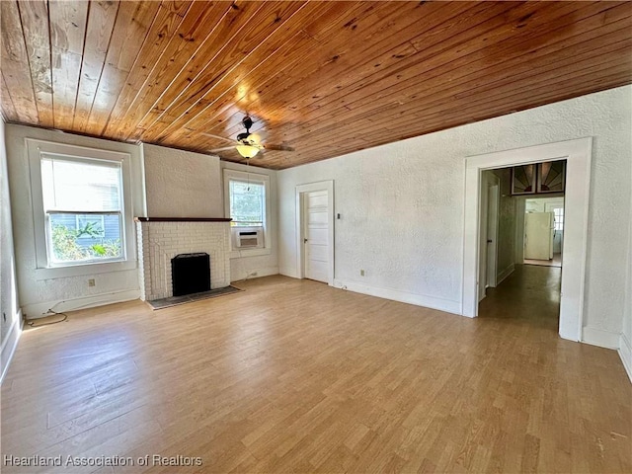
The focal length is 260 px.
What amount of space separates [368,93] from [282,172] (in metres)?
3.89

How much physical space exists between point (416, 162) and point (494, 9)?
246 cm

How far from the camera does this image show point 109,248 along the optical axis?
4.27 metres

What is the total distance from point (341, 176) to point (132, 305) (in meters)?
4.15

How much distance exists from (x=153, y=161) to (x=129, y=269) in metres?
1.85

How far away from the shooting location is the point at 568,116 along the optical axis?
2807 millimetres

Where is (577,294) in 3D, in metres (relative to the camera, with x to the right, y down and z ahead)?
(2.81, 0.62, 2.84)

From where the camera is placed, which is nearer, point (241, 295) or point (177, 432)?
point (177, 432)

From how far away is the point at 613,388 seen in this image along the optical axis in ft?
6.68

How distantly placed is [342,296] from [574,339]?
290 cm

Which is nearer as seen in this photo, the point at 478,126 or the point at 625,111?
the point at 625,111

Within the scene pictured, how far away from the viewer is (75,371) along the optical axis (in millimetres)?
2330

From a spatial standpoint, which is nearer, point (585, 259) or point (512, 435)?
point (512, 435)

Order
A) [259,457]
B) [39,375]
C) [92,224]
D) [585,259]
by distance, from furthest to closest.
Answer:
[92,224]
[585,259]
[39,375]
[259,457]

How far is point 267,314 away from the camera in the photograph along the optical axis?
372cm

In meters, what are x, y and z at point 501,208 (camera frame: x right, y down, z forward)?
(3.90, -0.59, 5.57)

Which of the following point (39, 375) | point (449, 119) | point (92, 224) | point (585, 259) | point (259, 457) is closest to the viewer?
point (259, 457)

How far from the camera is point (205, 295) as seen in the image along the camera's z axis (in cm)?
463

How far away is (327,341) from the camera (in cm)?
288

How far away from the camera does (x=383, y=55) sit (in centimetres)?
203

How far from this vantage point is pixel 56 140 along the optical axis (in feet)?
12.3

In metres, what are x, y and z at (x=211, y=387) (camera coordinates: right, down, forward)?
(-0.83, 1.19, 2.09)

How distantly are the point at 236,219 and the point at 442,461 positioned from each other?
525 cm
